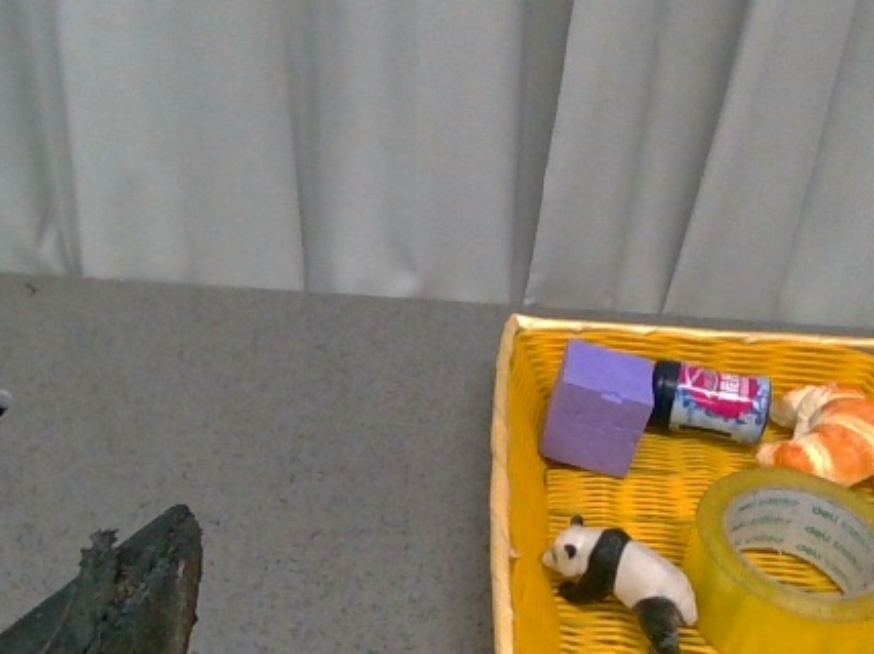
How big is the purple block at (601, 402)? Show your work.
Real span ≈ 7.9 cm
Opposite edges: (584, 468), (615, 351)
Apparent span = √((615 - 584)² + (468 - 351)²) = 121 px
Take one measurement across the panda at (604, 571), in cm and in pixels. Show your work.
Real span ≈ 7.6 cm
Opposite edges: (556, 537), (680, 624)
Apparent span = √((680 - 556)² + (624 - 537)²) = 151 px
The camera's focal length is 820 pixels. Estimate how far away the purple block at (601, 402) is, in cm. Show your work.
Distance = focal length × real span / apparent span = 820 × 7.9 / 121 = 53.5 cm
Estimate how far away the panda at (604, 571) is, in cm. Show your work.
Distance = focal length × real span / apparent span = 820 × 7.6 / 151 = 41.3 cm
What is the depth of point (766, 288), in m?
0.735
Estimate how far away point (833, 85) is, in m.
0.634
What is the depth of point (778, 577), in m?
0.477
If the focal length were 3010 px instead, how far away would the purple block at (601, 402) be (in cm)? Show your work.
Distance = focal length × real span / apparent span = 3010 × 7.9 / 121 = 196.5 cm
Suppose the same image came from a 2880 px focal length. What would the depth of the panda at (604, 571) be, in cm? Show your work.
Distance = focal length × real span / apparent span = 2880 × 7.6 / 151 = 145.0 cm
